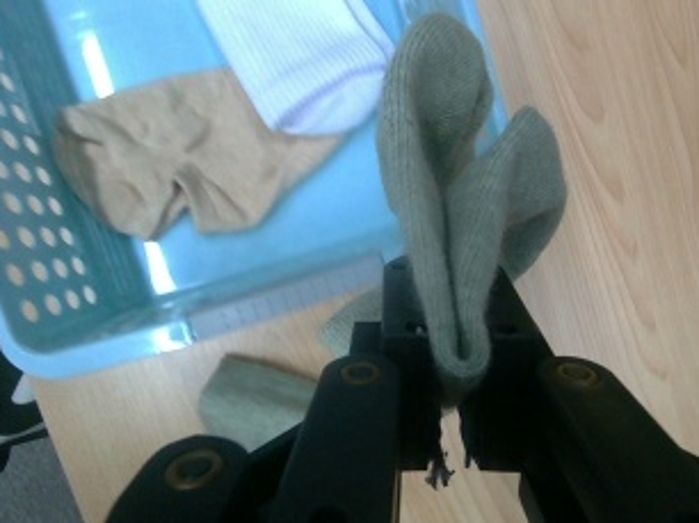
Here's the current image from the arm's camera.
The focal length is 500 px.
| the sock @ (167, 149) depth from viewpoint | 25.3 centimeters |
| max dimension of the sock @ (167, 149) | 11.9 centimeters |
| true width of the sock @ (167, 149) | 8.1 centimeters |
